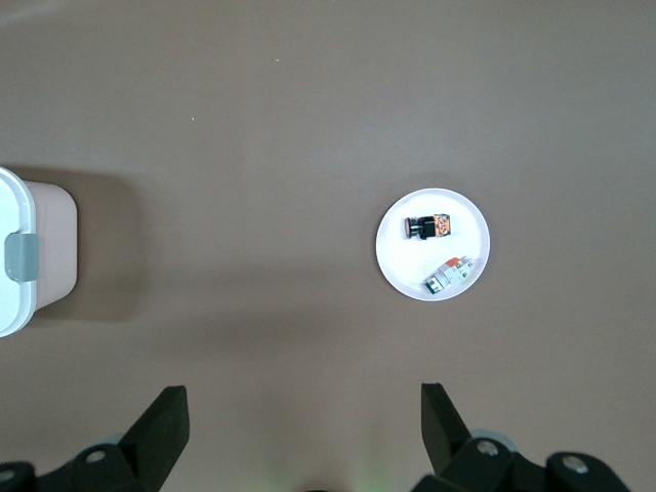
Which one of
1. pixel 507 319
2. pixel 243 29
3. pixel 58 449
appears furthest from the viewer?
pixel 58 449

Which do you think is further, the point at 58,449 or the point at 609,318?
the point at 58,449

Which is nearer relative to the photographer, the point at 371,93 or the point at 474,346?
the point at 371,93

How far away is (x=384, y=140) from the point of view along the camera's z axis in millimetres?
644

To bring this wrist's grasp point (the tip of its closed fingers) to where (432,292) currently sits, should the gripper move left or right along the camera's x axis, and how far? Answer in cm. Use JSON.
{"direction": "right", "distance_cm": 17.7}

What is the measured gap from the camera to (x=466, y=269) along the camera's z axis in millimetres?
640

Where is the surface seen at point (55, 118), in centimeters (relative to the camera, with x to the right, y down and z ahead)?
(-45.6, -21.5, 65.3)

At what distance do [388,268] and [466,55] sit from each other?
1.183 ft

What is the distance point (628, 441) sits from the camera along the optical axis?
69.1 cm

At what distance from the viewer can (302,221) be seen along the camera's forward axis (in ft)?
2.17

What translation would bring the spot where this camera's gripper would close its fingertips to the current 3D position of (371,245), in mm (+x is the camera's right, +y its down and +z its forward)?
(80, -63, 500)

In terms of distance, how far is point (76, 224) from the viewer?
2.162 ft

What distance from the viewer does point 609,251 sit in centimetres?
65.4

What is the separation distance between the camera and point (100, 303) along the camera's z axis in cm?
68.7

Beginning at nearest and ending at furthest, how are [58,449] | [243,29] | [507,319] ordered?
1. [243,29]
2. [507,319]
3. [58,449]

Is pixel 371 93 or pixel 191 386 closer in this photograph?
pixel 371 93

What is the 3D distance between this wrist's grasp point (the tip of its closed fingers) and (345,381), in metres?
0.56

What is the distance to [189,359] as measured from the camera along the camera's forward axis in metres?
0.69

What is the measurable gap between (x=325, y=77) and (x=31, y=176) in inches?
20.55

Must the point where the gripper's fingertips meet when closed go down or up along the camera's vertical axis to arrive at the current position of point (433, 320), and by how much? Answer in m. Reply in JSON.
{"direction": "down", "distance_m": 0.064}

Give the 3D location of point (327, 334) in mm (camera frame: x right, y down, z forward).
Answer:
(-5, 150, 683)

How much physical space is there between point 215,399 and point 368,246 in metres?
0.38

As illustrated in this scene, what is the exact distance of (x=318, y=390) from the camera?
27.34 inches

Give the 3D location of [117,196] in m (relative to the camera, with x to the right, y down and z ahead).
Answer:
(-0.359, -0.087, 0.665)

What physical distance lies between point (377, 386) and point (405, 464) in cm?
15.6

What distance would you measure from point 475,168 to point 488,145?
4.3 centimetres

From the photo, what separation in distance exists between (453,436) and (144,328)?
68.6 centimetres
